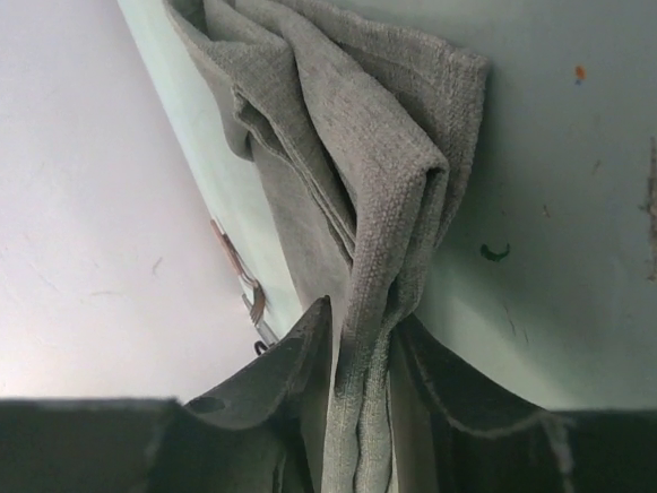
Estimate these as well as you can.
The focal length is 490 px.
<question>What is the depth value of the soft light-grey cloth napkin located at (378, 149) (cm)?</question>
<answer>10.6 cm</answer>
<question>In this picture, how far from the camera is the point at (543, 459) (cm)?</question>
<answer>3.6 cm</answer>
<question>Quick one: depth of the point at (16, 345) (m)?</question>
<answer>0.828 m</answer>
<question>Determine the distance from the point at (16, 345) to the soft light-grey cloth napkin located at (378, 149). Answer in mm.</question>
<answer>907 mm</answer>
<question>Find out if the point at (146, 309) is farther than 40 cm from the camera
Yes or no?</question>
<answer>yes</answer>
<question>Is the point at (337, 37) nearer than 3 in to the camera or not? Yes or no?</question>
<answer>no</answer>
